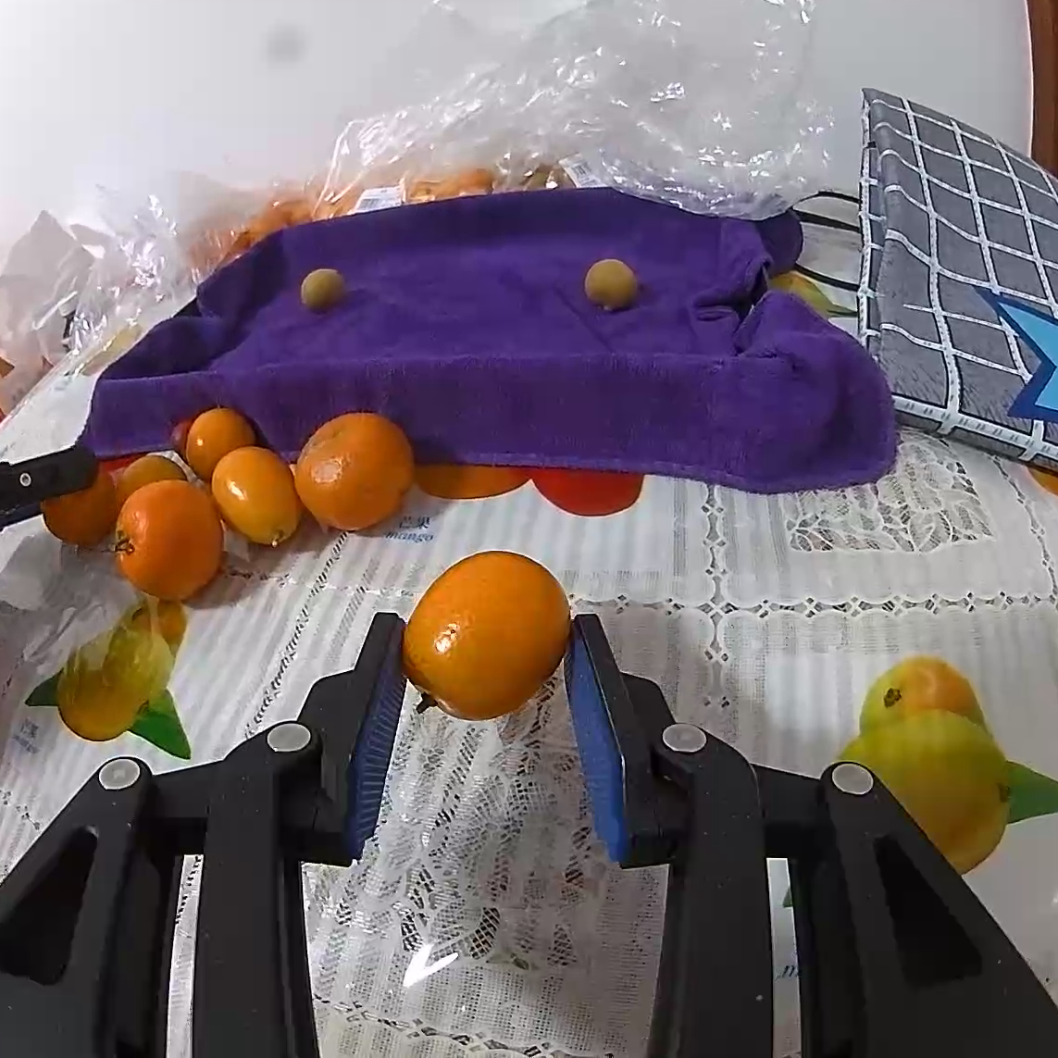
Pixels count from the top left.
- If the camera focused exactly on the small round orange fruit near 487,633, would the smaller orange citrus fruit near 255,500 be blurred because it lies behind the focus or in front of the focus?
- behind the focus
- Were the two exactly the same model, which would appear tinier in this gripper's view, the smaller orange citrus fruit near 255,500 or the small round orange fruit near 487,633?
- the smaller orange citrus fruit
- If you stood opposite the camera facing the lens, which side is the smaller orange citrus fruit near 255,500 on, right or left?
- right
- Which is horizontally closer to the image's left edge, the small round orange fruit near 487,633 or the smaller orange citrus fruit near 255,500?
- the smaller orange citrus fruit
